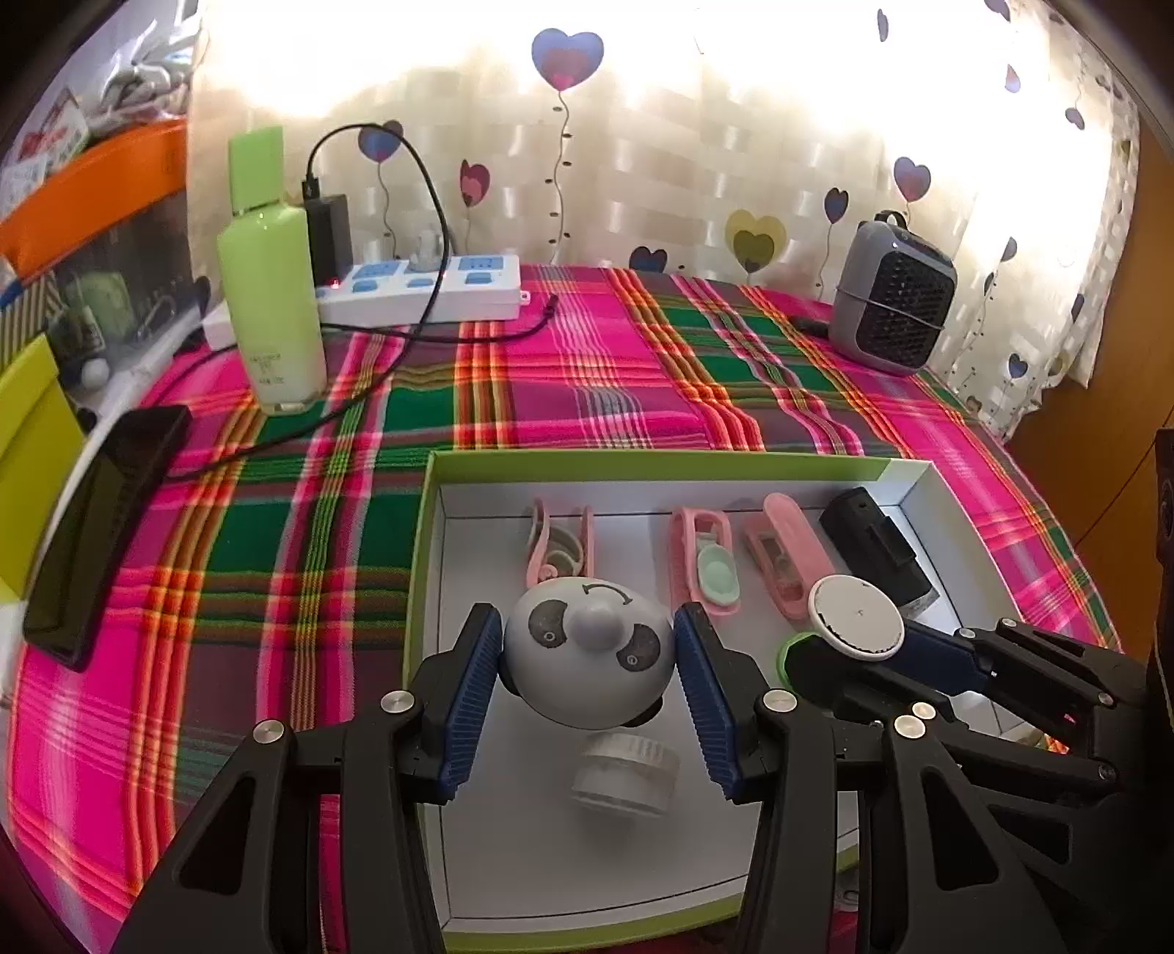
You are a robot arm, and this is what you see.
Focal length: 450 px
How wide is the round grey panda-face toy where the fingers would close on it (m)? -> 0.044
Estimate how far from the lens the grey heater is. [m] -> 0.280
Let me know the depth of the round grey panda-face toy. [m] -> 0.104
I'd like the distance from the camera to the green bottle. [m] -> 0.141
